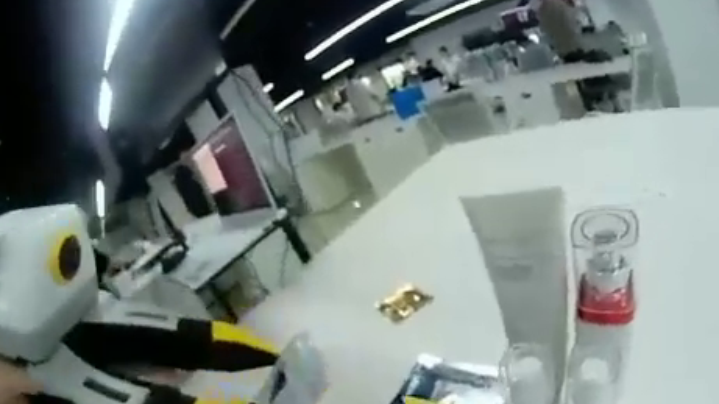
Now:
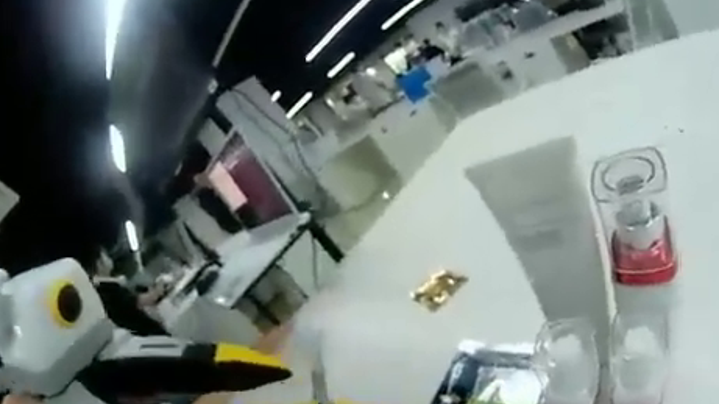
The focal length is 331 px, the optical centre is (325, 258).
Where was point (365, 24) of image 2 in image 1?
[371, 34]
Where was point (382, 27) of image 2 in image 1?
[387, 40]
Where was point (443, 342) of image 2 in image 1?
[403, 353]
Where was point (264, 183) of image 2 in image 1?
[248, 172]
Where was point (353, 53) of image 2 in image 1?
[352, 60]
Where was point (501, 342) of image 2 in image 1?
[459, 360]
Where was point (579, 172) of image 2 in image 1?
[562, 219]
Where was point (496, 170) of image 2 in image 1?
[489, 204]
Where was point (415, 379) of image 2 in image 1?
[372, 385]
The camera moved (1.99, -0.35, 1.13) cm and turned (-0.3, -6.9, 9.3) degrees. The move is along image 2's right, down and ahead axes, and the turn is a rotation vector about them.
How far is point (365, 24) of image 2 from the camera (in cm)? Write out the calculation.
In image 1: (371, 34)
Lens distortion: too large to triangulate
Depth by eye ~ 418.2 cm
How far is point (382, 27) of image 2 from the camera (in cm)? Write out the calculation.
In image 1: (387, 40)
Lens distortion: too large to triangulate
Depth by eye ~ 421.7 cm
